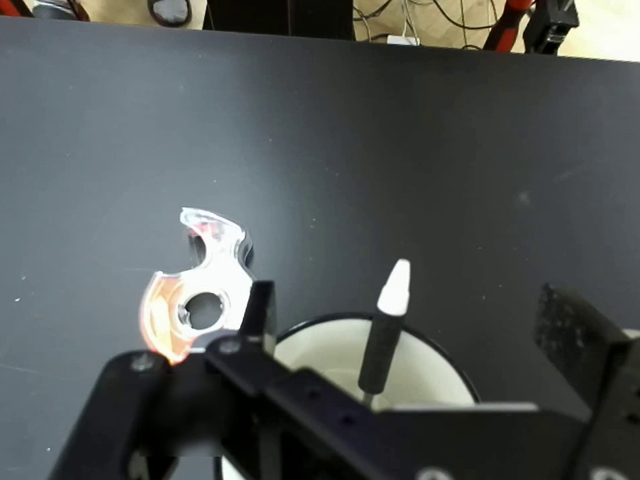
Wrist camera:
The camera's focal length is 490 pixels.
### the camera and the pen at (383, 347) more than 10 inches apart?
no

### Depth estimate for the spot at (397, 101), please. Answer in inches. Just the number.
13.4

### does the camera sit more than 11 inches from the spot at (335, 27)
yes

### Less than 30 inches from the camera: is that where the spot at (574, 189) is?
yes

### which of the spot at (611, 349) and the spot at (246, 225) does the camera see from farther away
spot at (246, 225)

### Who's farther from the camera here, the spot at (585, 343) or the spot at (210, 267)?
spot at (210, 267)

